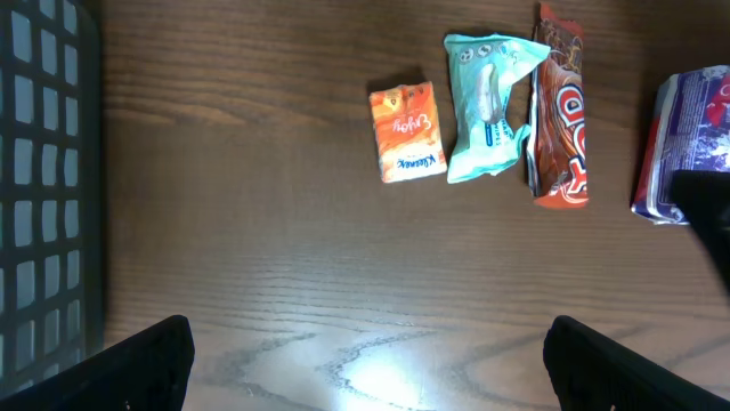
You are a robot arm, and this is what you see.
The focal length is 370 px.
Looking at the wrist camera feed, what's the up/down separation between the teal wrapper at x=495, y=58 and the gripper's pointing line? In centimetres, please. Positive means up.
4.9
How far ahead, along the approach direction, is the small orange packet at x=402, y=104 from the gripper fingers? In centimetres, please.
23.0
Please give the horizontal and the vertical move that line up the jaws with the small orange packet at x=402, y=104. In centimetres, please. Positive means right and up.
(2.7, 1.5)
Where is the teal wrapper at x=495, y=58 left-right relative to the gripper fingers, and how far? In centimetres, please. Use signs: + is right.
9.8
